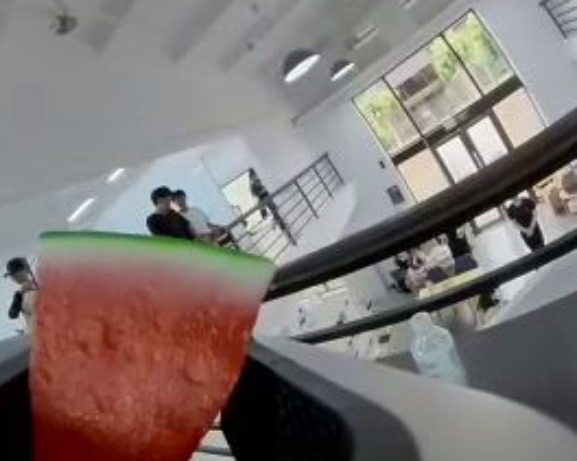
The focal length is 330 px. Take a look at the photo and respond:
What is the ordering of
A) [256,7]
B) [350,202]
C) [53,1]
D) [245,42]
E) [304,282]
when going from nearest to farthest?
[304,282]
[53,1]
[256,7]
[245,42]
[350,202]

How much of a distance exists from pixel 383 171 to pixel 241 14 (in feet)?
15.504

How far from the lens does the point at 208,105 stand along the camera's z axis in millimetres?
4655

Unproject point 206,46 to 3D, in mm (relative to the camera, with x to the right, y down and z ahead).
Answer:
(-1081, -2788, 4477)

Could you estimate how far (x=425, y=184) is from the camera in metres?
7.625

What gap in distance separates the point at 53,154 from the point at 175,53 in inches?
105.70

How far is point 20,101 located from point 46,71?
550 millimetres

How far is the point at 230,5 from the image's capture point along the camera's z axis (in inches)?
146.85

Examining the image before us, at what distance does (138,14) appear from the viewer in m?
3.000

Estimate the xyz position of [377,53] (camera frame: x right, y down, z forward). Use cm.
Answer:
(202.0, -348.8, 657.7)

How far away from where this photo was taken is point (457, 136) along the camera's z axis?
7222 millimetres

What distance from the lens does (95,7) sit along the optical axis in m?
2.461

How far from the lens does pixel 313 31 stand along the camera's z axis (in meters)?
5.897

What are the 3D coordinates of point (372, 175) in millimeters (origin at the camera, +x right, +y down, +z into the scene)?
(1904, -1173, 7758)

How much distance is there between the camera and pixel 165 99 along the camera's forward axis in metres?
3.885

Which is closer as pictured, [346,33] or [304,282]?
[304,282]

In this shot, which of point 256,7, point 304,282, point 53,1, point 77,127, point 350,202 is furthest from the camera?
point 350,202

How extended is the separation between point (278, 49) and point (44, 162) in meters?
4.982

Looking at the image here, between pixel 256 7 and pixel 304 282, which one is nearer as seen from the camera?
pixel 304 282

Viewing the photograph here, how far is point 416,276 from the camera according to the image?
7107 mm

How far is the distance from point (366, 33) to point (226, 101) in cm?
305.3

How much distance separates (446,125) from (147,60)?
6.262 metres
